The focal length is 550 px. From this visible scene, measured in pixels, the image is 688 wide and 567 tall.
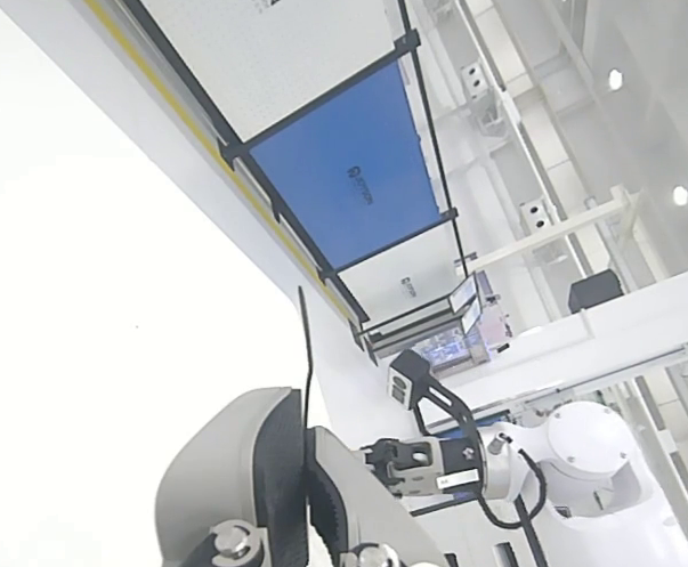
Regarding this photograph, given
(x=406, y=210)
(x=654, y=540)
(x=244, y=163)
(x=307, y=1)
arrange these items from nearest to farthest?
(x=654, y=540), (x=307, y=1), (x=244, y=163), (x=406, y=210)

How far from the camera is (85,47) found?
186.9 cm

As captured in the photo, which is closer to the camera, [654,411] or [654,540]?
[654,540]

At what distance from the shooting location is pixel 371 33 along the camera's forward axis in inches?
97.27

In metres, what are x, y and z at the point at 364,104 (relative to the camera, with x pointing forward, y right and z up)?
(2.709, 0.084, 0.787)

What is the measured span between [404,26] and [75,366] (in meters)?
2.455

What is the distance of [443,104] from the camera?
20.379ft

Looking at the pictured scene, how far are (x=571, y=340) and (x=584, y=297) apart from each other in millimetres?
499

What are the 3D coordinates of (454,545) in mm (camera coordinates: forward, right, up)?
(1073, 258, -586)

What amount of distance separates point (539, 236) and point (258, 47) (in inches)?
130.69

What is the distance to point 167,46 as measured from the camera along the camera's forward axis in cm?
235.6

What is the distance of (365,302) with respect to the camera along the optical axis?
12.722 ft

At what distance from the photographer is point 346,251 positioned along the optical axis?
345.1 centimetres

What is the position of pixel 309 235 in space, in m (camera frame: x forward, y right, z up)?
(3.294, -0.212, 0.266)

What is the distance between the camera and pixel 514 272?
558.1 cm

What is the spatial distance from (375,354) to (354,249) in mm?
978

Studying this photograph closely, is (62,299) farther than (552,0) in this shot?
No

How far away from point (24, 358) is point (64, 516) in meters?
0.091

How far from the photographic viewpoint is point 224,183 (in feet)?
8.493

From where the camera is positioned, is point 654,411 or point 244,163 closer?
point 244,163

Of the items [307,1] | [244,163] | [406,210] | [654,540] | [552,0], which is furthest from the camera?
[552,0]

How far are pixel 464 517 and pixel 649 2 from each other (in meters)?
5.140

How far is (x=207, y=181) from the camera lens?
93.95 inches
